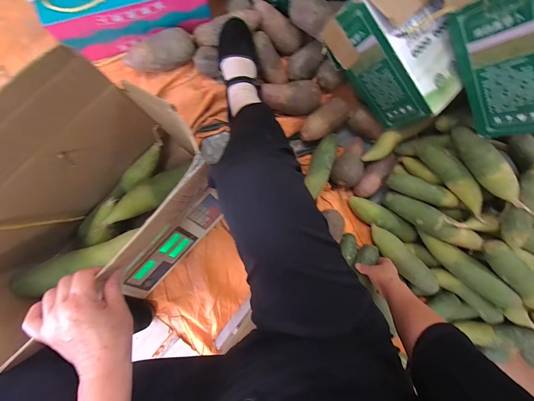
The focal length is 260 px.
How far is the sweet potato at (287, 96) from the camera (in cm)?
64.3
